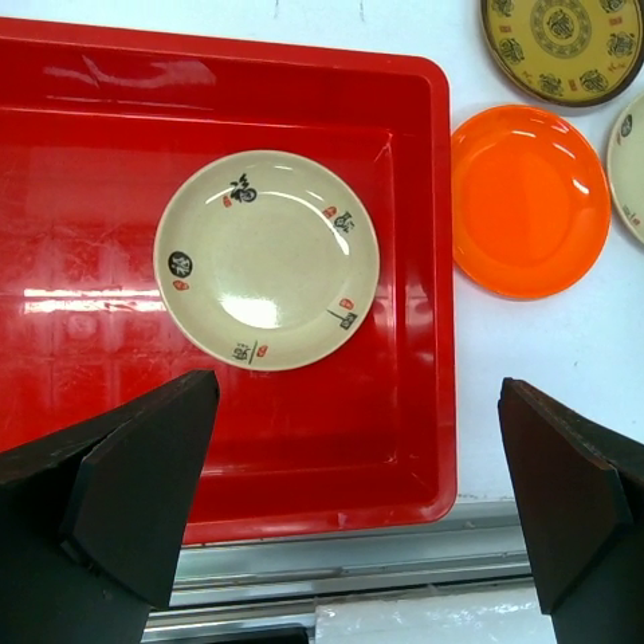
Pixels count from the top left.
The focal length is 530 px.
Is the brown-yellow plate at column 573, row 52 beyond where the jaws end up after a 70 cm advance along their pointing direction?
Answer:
No
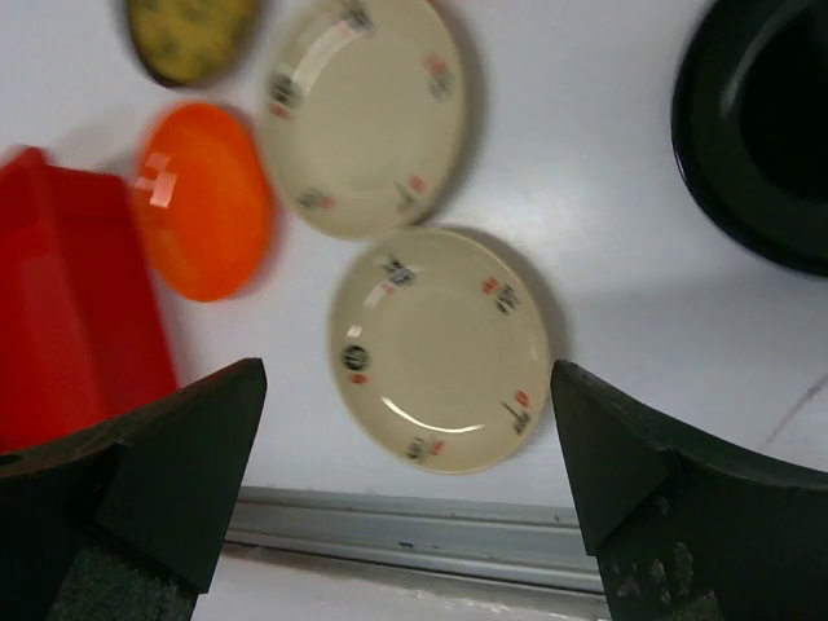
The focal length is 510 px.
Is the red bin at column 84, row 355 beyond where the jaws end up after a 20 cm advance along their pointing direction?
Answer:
No
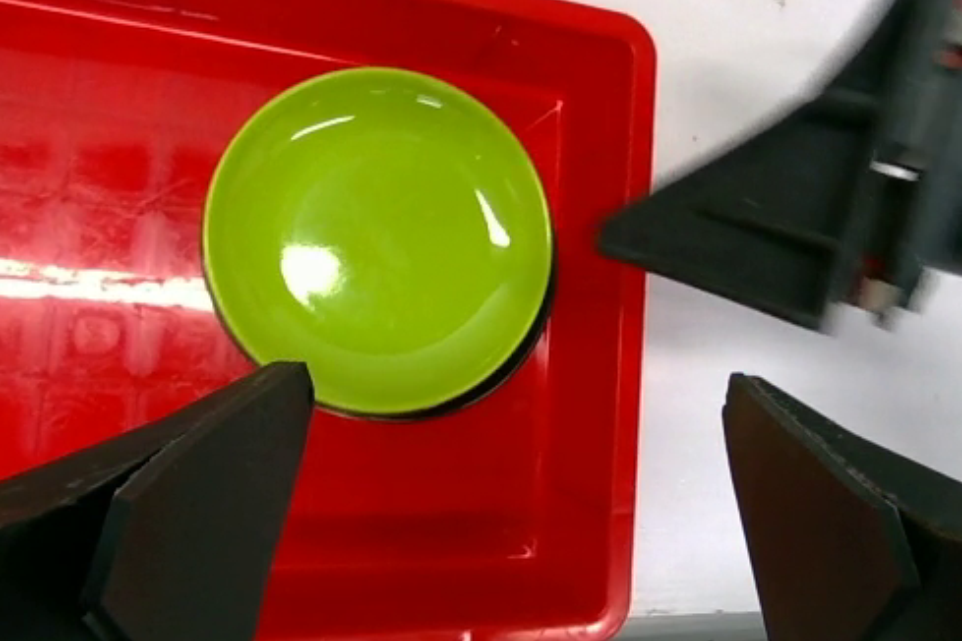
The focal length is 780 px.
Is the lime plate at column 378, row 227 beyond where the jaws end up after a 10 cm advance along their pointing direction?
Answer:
Yes
